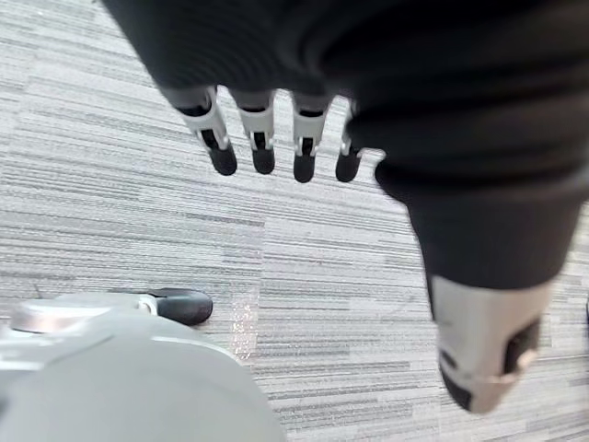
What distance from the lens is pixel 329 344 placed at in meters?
0.607

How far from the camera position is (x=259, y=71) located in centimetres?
6.7

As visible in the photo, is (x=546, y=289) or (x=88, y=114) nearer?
(x=546, y=289)

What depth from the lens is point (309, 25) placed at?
0.159 ft

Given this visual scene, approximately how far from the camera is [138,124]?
0.545 meters

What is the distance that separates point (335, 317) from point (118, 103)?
0.619m

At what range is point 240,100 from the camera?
0.119 meters

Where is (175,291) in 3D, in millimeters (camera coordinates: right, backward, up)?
(-230, -507, -113)

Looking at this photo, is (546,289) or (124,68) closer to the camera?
(546,289)

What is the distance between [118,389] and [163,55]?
9.4cm

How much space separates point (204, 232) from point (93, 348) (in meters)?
0.463

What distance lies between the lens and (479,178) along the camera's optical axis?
0.044m

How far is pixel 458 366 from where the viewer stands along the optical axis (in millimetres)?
60

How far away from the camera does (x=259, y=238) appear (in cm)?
58.6

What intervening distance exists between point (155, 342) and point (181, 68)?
0.116 m

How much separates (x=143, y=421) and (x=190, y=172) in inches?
21.35

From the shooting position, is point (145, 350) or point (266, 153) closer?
point (145, 350)

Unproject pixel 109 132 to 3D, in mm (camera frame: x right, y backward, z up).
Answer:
(-364, -529, 185)

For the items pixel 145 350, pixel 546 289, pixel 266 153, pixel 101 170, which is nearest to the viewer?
pixel 546 289

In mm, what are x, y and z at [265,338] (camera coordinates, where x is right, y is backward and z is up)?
(-74, -566, -221)

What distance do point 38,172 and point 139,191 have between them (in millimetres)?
163

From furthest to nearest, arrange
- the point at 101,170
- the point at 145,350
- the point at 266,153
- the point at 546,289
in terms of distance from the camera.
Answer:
the point at 101,170 > the point at 266,153 > the point at 145,350 > the point at 546,289

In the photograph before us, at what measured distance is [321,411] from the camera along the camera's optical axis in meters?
0.584
